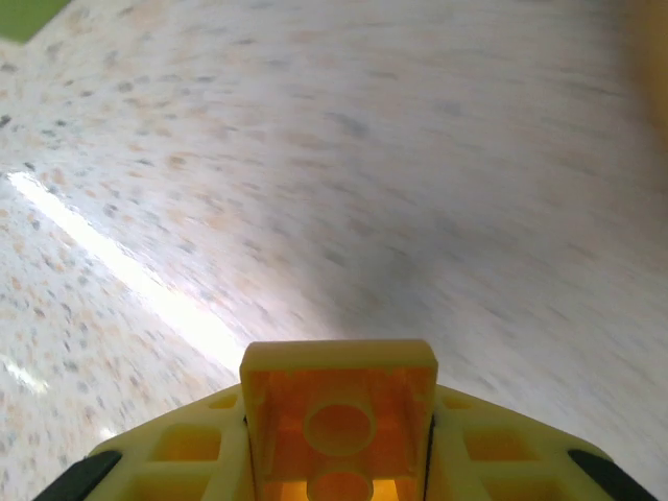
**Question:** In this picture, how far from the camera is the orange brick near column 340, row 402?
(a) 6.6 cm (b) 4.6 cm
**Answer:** a

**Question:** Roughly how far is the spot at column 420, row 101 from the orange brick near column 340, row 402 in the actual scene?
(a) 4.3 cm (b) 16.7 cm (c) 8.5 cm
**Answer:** c

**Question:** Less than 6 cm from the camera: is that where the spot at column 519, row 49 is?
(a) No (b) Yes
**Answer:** a

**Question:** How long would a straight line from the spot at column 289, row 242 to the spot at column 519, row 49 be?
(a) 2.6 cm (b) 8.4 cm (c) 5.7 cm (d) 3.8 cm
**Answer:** b

